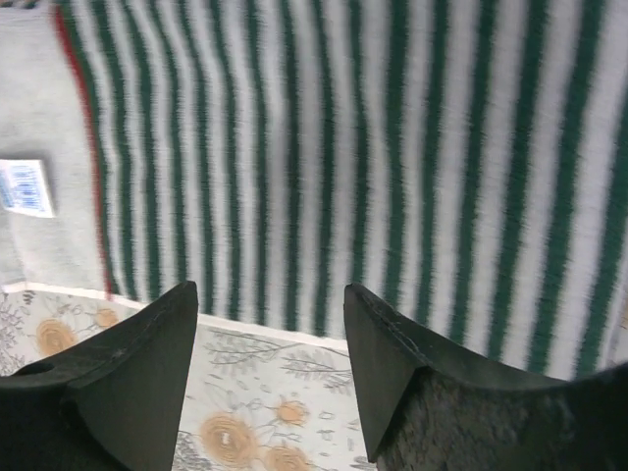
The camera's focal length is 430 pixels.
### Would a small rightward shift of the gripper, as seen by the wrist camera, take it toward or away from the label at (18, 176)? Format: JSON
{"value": "away from"}

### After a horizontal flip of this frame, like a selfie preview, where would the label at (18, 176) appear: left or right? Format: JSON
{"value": "right"}

